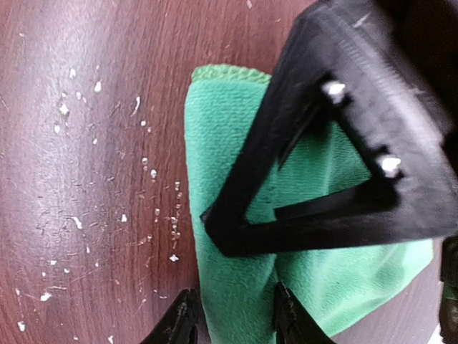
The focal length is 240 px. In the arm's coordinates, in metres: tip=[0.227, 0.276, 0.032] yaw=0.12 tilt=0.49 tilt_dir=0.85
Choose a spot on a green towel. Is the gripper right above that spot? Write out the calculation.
Green towel: at (340, 284)
Where the gripper would land: (236, 300)
Error right in the picture ≈ 0.064 m
Error up in the picture ≈ -0.014 m, ignoring height (the point only appears above the landing spot because of the viewpoint)
Picture right, in the arm's axes = (cos(yaw), sin(yaw)) = (cos(0.12), sin(0.12)) = (0.993, 0.120)
Picture up, in the arm's axes = (-sin(yaw), cos(yaw)) = (-0.120, 0.993)
Move = error right * picture right + error up * picture up = 0.064 * (0.993, 0.120) + (-0.014) * (-0.120, 0.993) = (0.065, -0.006) m
Target = tip + move = (0.227, 0.276) + (0.065, -0.006) = (0.292, 0.270) m
Distance to move = sqrt(0.065^2 + (-0.006)^2) = 0.065 m
Lined up (within 0.02 m)? 0.065 >= 0.02, so no
